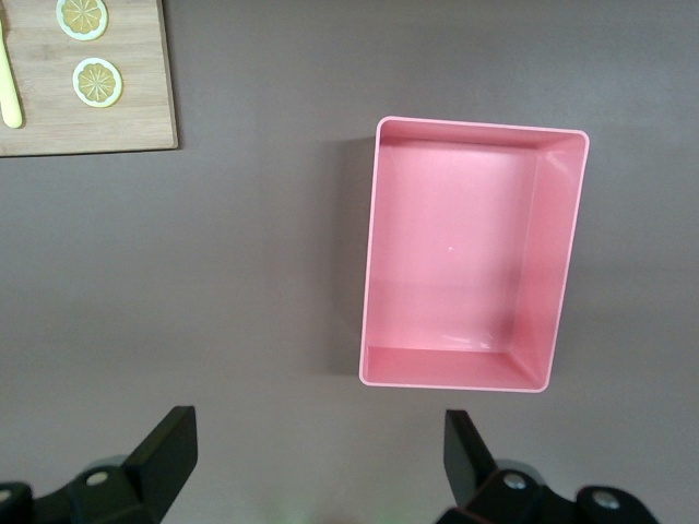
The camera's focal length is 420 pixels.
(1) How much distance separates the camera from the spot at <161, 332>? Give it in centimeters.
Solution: 60.7 centimeters
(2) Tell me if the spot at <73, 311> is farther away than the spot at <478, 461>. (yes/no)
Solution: Yes
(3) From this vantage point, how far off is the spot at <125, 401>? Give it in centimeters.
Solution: 62.8 centimeters
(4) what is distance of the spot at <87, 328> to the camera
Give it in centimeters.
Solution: 60.4 centimeters
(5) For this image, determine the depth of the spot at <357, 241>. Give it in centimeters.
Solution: 58.7 centimeters
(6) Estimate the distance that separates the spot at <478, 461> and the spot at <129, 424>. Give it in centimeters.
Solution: 66.7 centimeters
